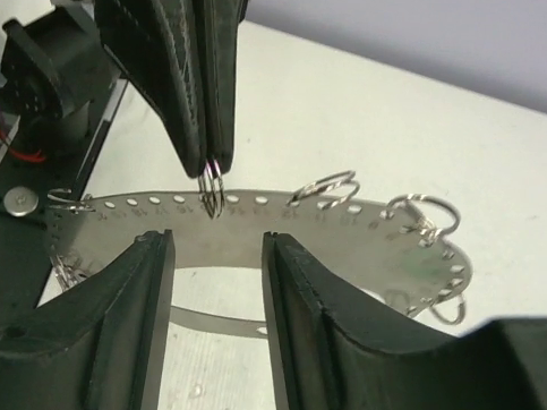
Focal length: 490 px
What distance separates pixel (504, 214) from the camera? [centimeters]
~61.5 cm

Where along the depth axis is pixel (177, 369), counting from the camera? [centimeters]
~40.9 cm

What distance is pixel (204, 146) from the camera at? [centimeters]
~14.5 cm

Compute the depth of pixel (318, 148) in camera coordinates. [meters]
~0.577 m

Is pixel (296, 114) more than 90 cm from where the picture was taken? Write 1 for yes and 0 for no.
0

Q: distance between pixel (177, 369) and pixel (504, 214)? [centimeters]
~43.0 cm

